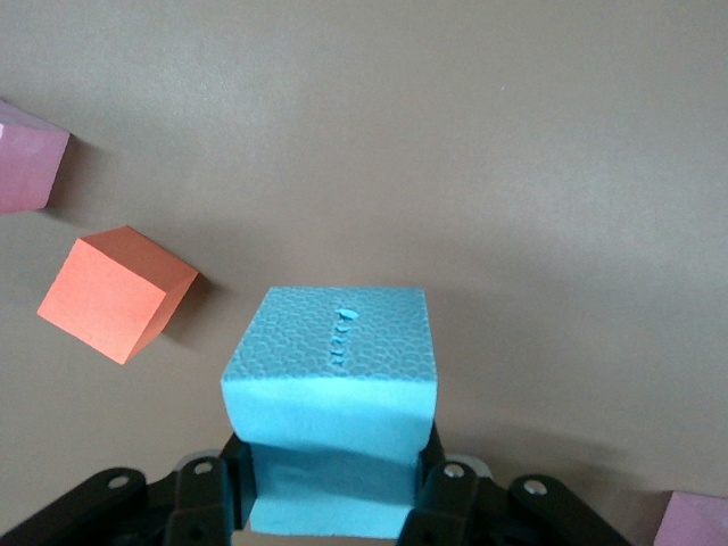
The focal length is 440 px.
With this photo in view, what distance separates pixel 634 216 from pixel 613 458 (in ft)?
0.687

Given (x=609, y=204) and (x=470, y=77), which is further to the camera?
(x=609, y=204)

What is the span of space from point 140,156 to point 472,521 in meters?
0.313

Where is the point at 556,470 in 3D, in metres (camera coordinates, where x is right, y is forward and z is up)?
(0.164, 0.380, -0.167)

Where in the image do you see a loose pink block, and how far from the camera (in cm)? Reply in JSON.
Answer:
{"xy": [29, 172], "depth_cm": 28.5}

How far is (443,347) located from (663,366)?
0.605ft

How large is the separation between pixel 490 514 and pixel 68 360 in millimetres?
359

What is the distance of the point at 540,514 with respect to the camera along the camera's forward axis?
9.7cm

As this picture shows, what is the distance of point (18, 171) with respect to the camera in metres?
0.276

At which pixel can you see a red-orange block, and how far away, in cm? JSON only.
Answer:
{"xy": [114, 292], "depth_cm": 27.4}

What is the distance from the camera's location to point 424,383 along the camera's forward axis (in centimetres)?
11.6

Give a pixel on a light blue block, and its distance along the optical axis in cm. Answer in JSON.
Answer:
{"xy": [330, 386], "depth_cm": 11.7}

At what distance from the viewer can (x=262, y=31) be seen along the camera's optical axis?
29.4cm

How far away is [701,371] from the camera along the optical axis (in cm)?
36.1

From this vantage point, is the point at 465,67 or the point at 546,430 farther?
the point at 546,430

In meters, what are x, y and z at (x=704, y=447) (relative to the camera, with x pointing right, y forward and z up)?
(0.291, 0.378, -0.147)

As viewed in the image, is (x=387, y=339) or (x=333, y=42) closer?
(x=387, y=339)

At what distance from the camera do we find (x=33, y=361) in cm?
34.5

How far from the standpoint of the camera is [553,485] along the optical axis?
0.107m

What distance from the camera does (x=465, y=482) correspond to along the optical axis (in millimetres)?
111
